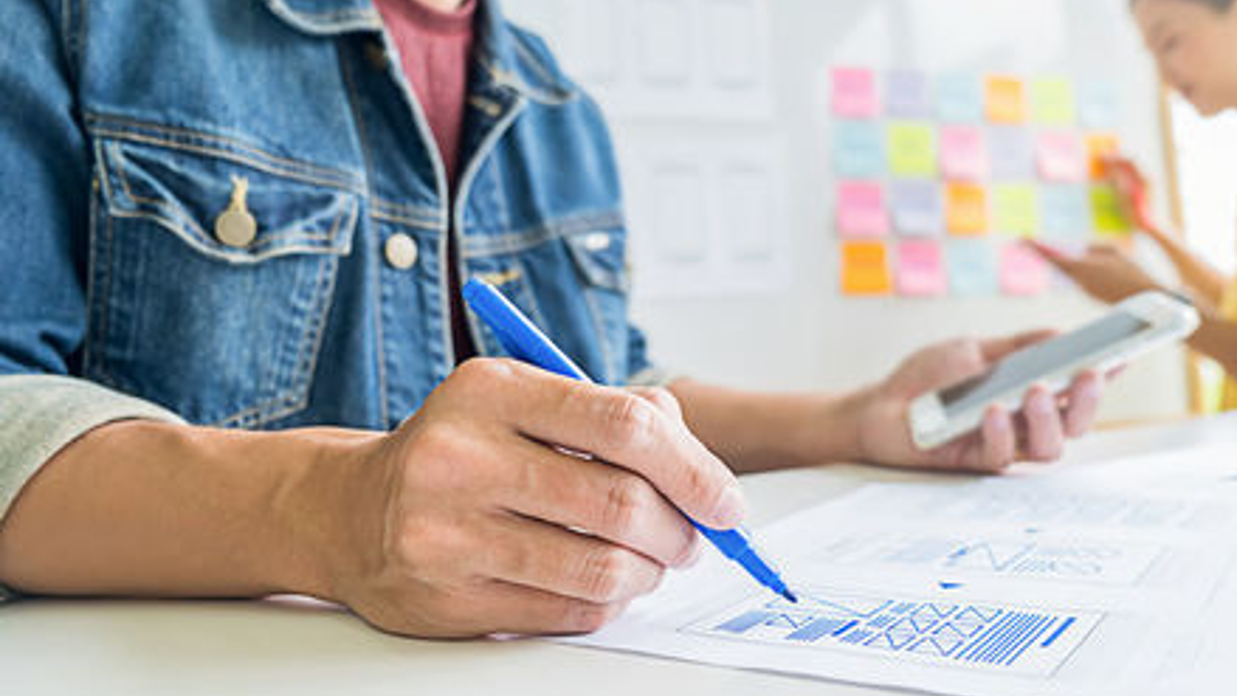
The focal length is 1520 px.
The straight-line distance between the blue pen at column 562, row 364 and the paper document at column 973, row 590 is 0.165 m.
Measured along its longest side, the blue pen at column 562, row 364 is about 0.151 m.
